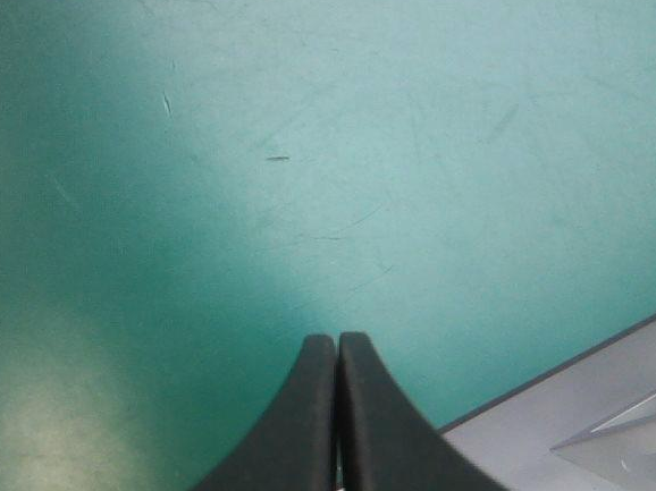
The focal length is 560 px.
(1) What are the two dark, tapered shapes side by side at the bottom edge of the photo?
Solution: Gripper fingers
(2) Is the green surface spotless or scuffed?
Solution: Scuffed, with scratches and marks
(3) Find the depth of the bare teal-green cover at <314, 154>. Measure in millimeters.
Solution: 236
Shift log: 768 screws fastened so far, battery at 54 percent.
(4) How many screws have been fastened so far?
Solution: So far, 768 screws have been fastened.
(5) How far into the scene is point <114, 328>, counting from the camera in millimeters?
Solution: 223
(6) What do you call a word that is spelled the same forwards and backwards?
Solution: It is called a palindrome.
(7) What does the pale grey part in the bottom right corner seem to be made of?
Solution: Metal or plastic
